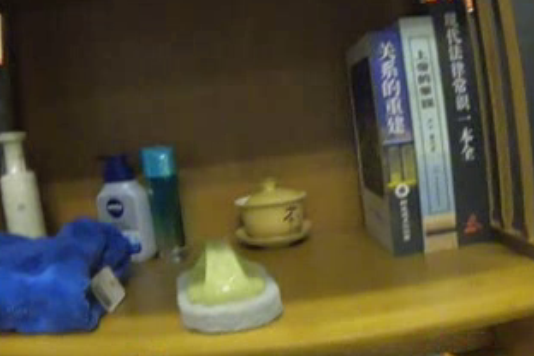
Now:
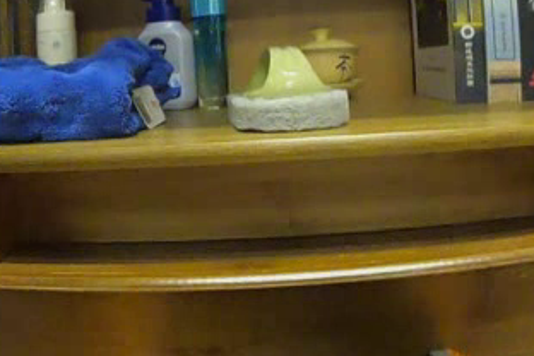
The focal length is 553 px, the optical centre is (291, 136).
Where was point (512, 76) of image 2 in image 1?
[447, 226]
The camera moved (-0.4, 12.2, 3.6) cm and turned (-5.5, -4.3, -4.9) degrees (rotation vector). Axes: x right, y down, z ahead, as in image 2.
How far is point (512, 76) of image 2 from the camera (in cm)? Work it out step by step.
In image 1: (447, 226)
Lens distortion: too large to triangulate
Estimated depth ~ 45.2 cm
